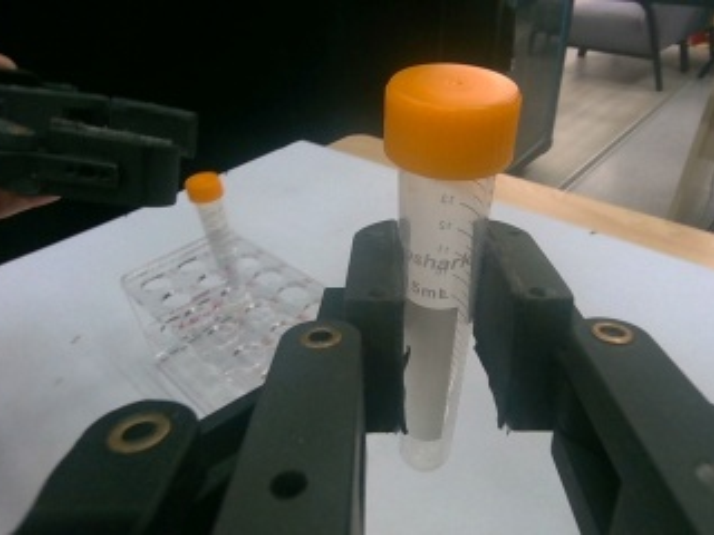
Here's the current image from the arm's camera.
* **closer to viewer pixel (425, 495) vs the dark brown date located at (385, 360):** Not in this picture.
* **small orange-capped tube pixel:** (210, 224)
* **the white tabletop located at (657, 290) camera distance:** 14.4 inches.
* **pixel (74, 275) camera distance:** 17.6 inches.
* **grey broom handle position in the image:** Not in the image.
